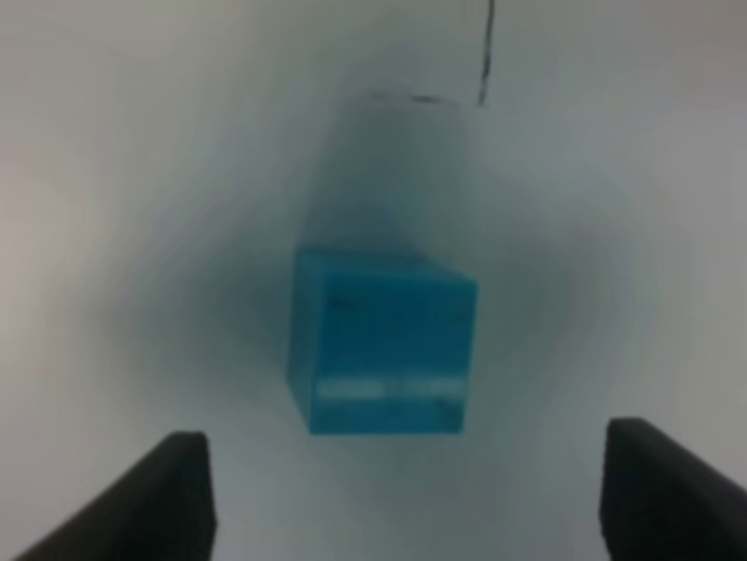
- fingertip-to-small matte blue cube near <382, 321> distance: 2 in.
